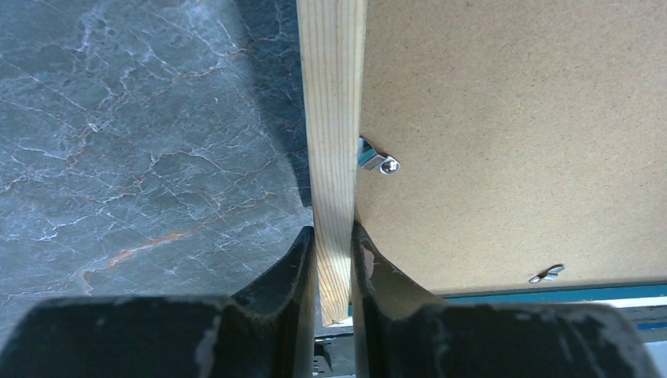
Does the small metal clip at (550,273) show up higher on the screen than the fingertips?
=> No.
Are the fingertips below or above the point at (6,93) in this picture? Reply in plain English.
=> In the picture, the fingertips are below the point at (6,93).
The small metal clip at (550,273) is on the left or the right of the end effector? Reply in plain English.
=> The small metal clip at (550,273) is positioned to the gripper's right.
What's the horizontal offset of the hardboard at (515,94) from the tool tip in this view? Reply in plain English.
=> The side offset from the fingertips to the hardboard works out to 2.3 inches right.
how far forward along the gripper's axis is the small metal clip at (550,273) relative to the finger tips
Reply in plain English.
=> To be level with the small metal clip at (550,273), the gripper must still advance 0.3 inches.
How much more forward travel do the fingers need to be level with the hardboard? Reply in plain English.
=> In the pointing direction, the distance still to close between the jaws and the hardboard is 0.4 inches.
